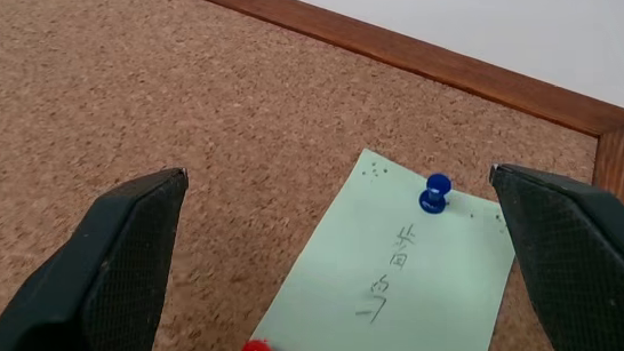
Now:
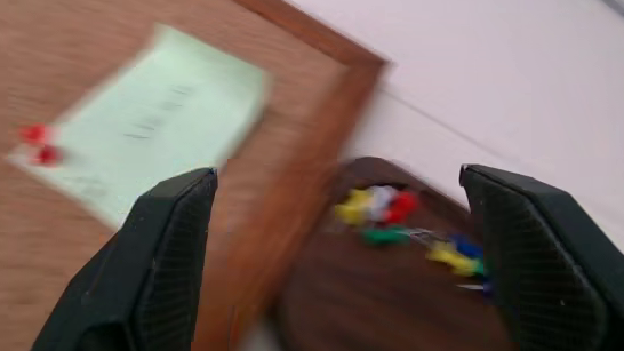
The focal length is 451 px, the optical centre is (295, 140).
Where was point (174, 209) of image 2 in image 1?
on the gripper
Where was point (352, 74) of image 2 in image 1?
[607, 147]
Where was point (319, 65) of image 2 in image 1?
[558, 146]
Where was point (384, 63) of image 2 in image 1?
out of view
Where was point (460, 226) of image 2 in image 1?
out of view
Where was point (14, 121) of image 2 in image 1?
[218, 318]
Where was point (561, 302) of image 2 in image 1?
on the gripper
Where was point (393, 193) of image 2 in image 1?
out of view
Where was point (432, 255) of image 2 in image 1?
out of view
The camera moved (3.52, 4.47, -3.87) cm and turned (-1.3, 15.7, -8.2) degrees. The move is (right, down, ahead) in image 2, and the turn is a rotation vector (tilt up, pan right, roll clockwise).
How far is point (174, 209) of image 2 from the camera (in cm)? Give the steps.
In image 1: it moves with the camera, so can't triangulate
Depth ≈ 7.7 cm
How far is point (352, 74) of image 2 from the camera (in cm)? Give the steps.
In image 1: (607, 147)
Lens distortion: small
Without the rotation = (607, 147) rotated by (1.3, -15.7, 8.2) degrees = (447, 167)
Parallax in x = 447 - 352 = 95 px
Pixels from centre = 447 - 295 = 152 px
Depth = (focal length * move right - pixels from centre * move ahead) / parallax = (451 * 3.52 - 152 * (-3.87)) / 95 = (1587.52 - (-588.24)) / 95 = 2175.76 / 95 = 22.9 cm
